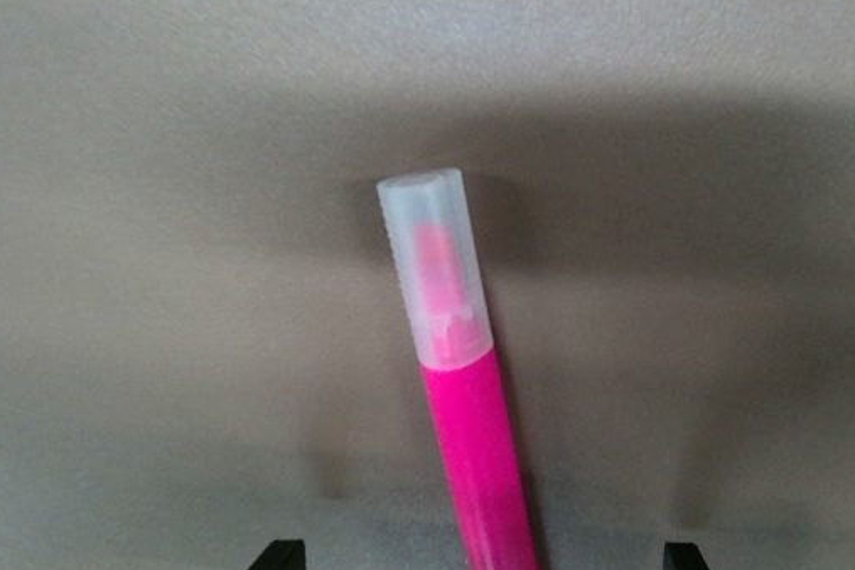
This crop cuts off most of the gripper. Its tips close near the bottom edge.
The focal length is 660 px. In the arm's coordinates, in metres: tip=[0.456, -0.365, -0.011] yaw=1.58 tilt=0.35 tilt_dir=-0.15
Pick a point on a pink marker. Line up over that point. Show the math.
Pink marker: pixel (425, 209)
Spot straight below the gripper: (485, 561)
Error right in the image ≈ -0.005 m
Error up in the image ≈ 0.093 m
Image right, in the arm's axes = (cos(yaw), sin(yaw)) = (cos(1.58), sin(1.58)) = (-0.009, 1.000)
Image up, in the arm's axes = (-sin(yaw), cos(yaw)) = (-1.000, -0.009)
Move = error right · image right + error up · image up = -0.005 · (-0.009, 1.000) + 0.093 · (-1.000, -0.009) = (-0.093, -0.006) m
New position = tip + move = (0.456, -0.365) + (-0.093, -0.006) = (0.363, -0.371) m
Distance to move = √((-0.093)² + (-0.006)²) = 0.093 m
Already lined up (within 0.02 m)? 0.093 ≥ 0.02, so no
